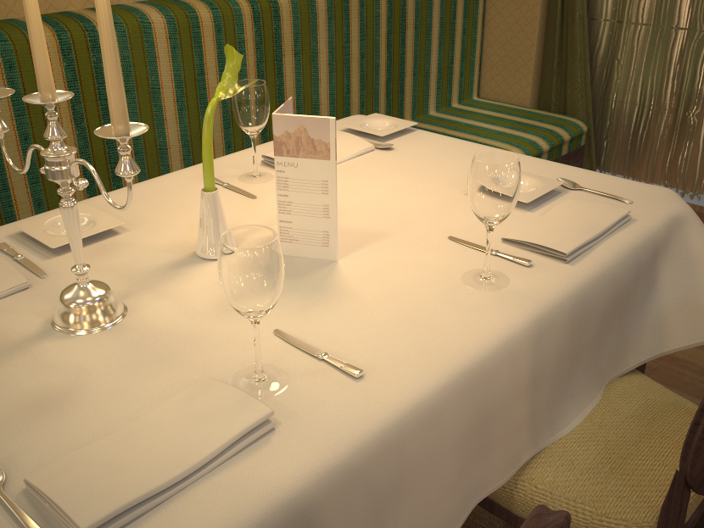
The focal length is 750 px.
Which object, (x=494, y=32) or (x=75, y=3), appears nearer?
(x=75, y=3)

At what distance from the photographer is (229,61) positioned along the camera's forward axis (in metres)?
1.35

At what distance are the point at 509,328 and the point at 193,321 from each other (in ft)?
1.66

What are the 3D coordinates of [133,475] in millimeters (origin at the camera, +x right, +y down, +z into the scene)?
(-252, 245, 865)

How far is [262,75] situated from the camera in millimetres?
2851

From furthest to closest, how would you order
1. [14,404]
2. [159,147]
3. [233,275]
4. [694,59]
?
[694,59], [159,147], [14,404], [233,275]

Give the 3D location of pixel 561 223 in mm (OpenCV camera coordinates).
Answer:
(419, -81, 1509)

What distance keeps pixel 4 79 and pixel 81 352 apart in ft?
4.40

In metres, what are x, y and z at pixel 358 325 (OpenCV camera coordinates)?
(0.01, 0.10, 1.20)

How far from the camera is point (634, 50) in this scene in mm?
3585

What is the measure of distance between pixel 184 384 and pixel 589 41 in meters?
3.26

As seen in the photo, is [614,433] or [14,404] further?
[614,433]

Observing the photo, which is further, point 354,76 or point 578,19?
point 578,19

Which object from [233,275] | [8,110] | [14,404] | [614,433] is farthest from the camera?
[8,110]

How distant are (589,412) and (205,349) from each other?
0.73m

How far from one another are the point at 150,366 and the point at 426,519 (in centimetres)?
46

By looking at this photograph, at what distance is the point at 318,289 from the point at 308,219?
148 mm

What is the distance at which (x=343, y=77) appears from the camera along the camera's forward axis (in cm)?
319

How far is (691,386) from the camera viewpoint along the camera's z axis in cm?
231

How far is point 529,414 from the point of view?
4.18ft

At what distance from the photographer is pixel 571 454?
52.2 inches

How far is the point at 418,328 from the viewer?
1.19 meters

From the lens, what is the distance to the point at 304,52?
297cm
